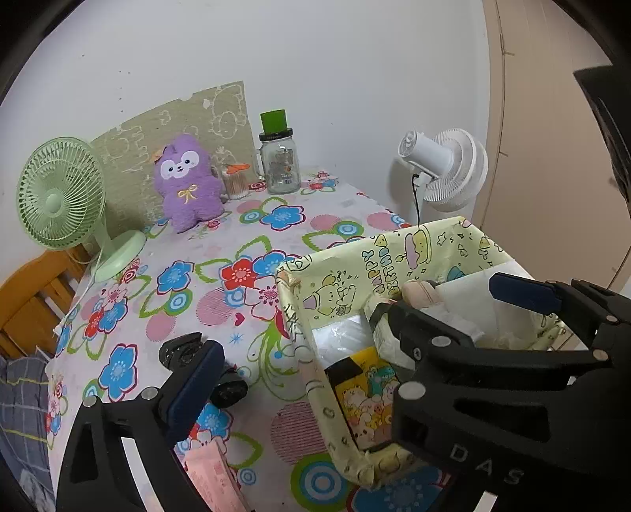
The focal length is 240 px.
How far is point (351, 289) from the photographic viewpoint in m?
0.21

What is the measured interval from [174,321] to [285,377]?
17.4 centimetres

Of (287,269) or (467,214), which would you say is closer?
(287,269)

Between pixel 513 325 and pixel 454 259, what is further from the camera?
pixel 454 259

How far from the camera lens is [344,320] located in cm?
23.5

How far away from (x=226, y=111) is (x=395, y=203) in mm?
674

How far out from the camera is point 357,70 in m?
0.50

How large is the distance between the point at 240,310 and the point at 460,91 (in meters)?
1.09

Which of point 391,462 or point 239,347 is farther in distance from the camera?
point 239,347

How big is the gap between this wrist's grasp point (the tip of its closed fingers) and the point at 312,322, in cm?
9.7

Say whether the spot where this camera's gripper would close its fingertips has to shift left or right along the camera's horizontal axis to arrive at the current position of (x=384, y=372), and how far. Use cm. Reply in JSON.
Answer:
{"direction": "right", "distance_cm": 4.9}

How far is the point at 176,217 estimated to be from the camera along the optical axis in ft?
1.40

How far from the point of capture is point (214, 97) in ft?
1.37

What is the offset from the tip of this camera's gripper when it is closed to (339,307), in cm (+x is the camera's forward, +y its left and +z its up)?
(9.1, -2.0, 0.5)

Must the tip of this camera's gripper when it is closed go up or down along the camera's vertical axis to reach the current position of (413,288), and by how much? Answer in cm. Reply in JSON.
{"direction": "up", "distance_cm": 2.3}

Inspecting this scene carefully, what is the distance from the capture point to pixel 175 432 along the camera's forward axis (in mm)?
61

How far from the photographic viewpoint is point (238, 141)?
1.686ft

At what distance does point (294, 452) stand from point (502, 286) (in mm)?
203

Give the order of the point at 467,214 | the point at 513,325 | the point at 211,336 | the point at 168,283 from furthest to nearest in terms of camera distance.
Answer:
the point at 467,214
the point at 168,283
the point at 211,336
the point at 513,325

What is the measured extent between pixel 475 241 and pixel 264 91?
568 millimetres

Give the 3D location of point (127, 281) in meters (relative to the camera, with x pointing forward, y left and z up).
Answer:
(0.354, 0.360, -0.012)

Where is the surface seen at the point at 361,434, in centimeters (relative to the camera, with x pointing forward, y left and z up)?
(14.3, -3.0, -11.3)

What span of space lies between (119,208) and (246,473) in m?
0.64

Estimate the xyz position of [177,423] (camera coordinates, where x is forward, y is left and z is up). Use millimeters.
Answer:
(63, 50, -52)

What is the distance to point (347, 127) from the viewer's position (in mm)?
609

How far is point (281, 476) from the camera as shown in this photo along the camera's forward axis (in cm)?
14.6

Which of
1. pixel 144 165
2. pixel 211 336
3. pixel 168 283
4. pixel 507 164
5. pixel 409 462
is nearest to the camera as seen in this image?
pixel 409 462
